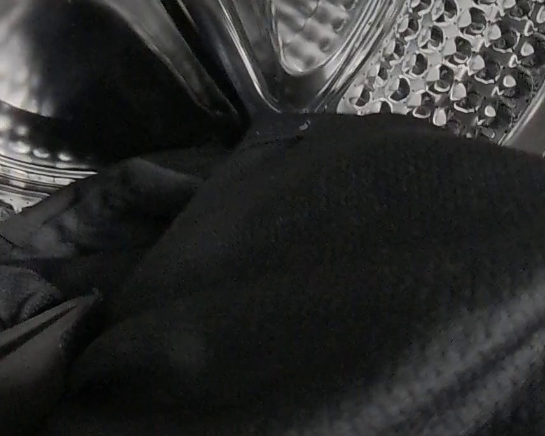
pixel x=243, y=75 z distance from camera ... 0.255 meters
pixel x=28, y=2 depth value ... 0.144 meters
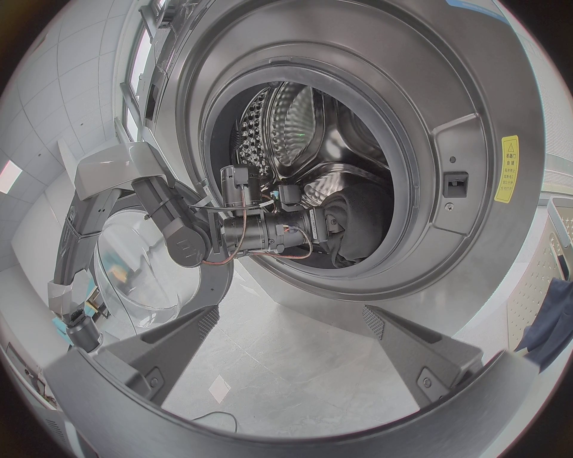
pixel x=241, y=185 z distance from camera ... 0.178 meters
pixel x=213, y=93 depth value ... 0.140 meters
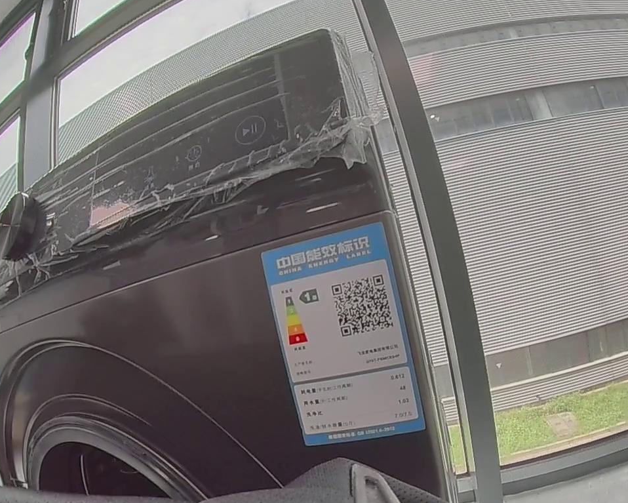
pixel x=78, y=400 z distance from camera ... 0.241 meters
pixel x=341, y=308 depth value ... 0.170 meters
